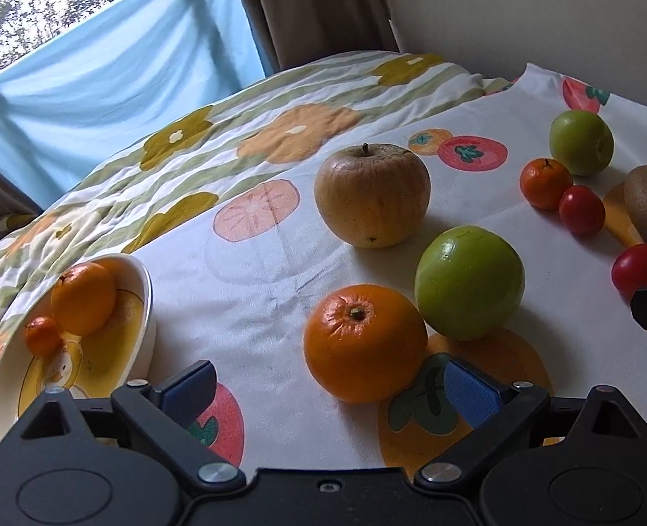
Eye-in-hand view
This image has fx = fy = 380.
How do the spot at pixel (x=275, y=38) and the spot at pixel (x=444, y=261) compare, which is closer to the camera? the spot at pixel (x=444, y=261)
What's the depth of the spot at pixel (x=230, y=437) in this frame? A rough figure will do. 18 cm
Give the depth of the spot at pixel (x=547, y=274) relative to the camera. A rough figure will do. 19 cm
